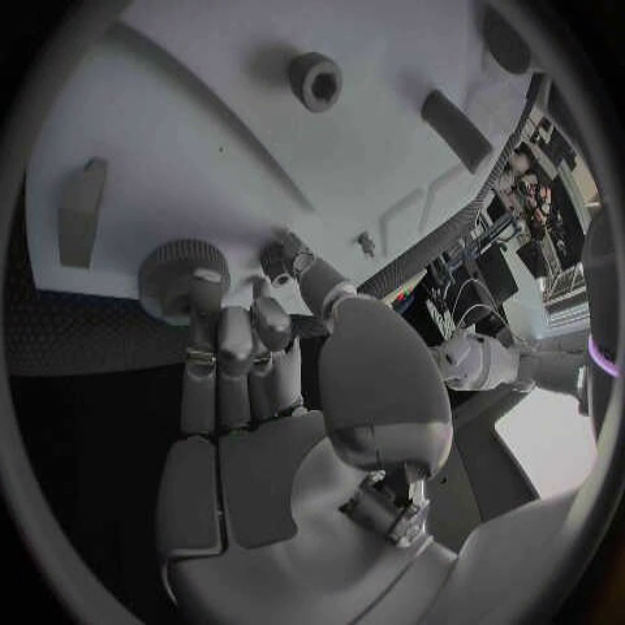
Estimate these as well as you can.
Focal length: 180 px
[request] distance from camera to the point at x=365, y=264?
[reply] 9.6 inches
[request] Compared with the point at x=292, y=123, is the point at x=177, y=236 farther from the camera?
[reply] yes
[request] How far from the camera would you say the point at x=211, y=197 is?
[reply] 2.6 inches
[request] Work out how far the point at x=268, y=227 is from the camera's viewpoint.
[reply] 4.0 inches
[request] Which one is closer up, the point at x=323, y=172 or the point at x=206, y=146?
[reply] the point at x=206, y=146
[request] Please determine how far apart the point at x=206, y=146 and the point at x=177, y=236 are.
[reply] 1.6 inches
